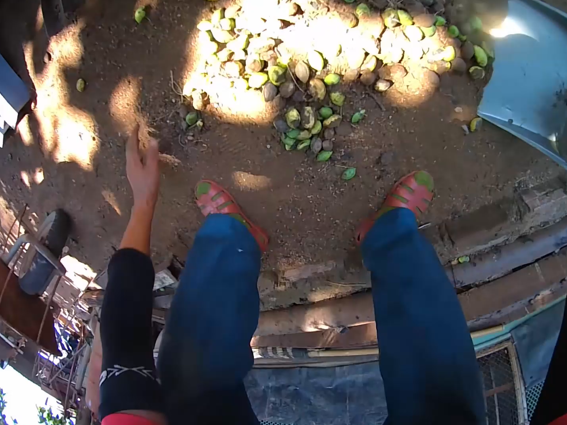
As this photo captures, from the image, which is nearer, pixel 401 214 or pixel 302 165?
pixel 401 214

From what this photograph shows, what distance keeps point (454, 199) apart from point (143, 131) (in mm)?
754

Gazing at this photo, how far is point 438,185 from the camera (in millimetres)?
475

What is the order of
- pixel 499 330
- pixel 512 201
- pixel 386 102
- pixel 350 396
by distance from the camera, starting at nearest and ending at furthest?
pixel 386 102
pixel 512 201
pixel 499 330
pixel 350 396

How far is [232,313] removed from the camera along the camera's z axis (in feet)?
1.347

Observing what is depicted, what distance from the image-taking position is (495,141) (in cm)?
35.7

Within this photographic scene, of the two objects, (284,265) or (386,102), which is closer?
(386,102)

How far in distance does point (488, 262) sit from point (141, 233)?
80.8 cm

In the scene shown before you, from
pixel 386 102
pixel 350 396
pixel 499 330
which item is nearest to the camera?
pixel 386 102

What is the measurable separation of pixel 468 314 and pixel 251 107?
0.741m

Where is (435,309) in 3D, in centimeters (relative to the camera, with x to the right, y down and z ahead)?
(22.1, 14.3, 28.7)

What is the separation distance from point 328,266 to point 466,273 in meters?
0.394

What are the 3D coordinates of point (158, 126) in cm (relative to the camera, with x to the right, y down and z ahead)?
(-28.0, -19.0, 46.3)

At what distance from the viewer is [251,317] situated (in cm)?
43.9

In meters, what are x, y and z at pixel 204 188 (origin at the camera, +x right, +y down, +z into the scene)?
(-0.187, -0.056, 0.552)

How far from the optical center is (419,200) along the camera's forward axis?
461mm

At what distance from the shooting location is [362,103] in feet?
1.244

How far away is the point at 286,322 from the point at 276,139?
0.543 m

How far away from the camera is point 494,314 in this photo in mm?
528

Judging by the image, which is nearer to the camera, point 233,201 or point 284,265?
point 233,201

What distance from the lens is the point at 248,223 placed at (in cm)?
59.9

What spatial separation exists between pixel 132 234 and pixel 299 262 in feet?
1.521

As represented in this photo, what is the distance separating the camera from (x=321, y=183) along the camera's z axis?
0.520 m
